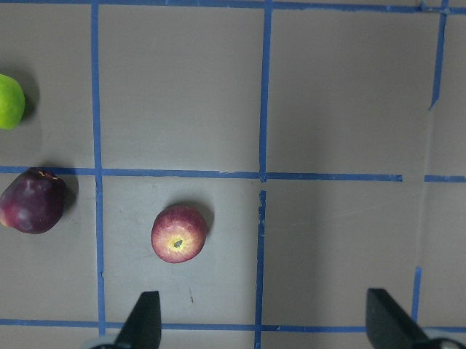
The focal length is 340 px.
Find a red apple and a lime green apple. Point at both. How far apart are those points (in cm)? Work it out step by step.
Red apple: pixel (178, 235), depth ≈ 43.8 cm
Lime green apple: pixel (12, 94), depth ≈ 43.1 cm
Difference across the image ≈ 28.0 cm
Depth difference = 43.8 - 43.1 = 0.7 cm
Distance = sqrt(difference across the image^2 + depth difference^2) = sqrt(28.0^2 + 0.7^2) = 28.0 cm
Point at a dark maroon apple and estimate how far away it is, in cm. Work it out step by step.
Pixel: (33, 200)
Edges: (27, 232), (37, 168)
Apparent span = sqrt((37 - 27)^2 + (232 - 168)^2) = 65 px
True span ≈ 8.4 cm
Distance = focal length * true span / apparent span = 340 * 8.4 / 65 = 43.9 cm
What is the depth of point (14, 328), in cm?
52.2
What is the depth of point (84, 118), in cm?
48.4
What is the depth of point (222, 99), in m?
0.48
